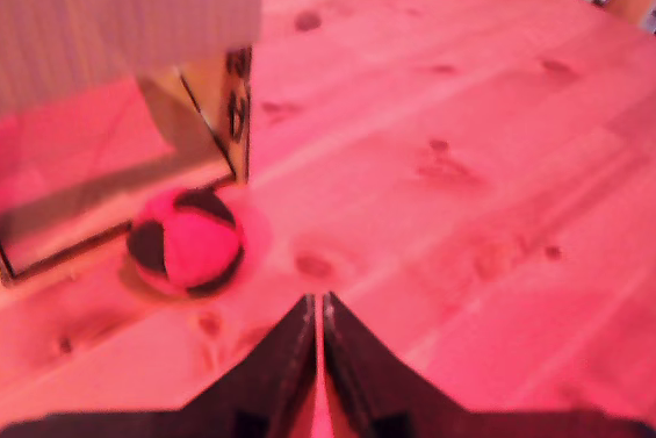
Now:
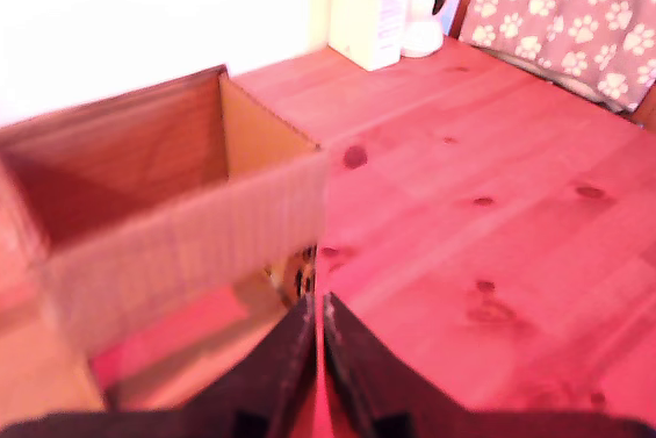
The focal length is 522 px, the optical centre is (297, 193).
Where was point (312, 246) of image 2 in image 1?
[246, 55]
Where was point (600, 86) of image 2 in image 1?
out of view
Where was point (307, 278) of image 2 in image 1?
[241, 99]
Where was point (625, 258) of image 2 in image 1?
[588, 127]
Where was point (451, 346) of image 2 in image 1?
[398, 199]
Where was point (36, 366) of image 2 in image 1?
out of view
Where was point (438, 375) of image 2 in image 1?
[381, 224]
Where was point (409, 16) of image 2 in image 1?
out of view
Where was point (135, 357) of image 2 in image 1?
[29, 185]
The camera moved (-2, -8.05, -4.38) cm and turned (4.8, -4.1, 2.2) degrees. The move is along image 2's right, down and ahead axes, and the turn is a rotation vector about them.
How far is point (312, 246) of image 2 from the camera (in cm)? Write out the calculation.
In image 1: (246, 55)
Lens distortion: small
Without the rotation = (246, 55) rotated by (-4.8, 4.1, -2.2) degrees = (280, 103)
Shift in y = 103 - 246 = -143 px
Pixels from centre = 103 - 193 = -90 px
Depth = (focal length · move down - pixels from centre · move ahead) / shift = (522 · (-8.05) - (-90) · (-4.38)) / (-143) = (-4202.1 - 394.2) / (-143) = -4596.3 / (-143) = 32.1 cm
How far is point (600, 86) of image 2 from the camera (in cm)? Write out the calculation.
In image 1: out of view, so can't triangulate
Depth by eye ≈ 62.1 cm
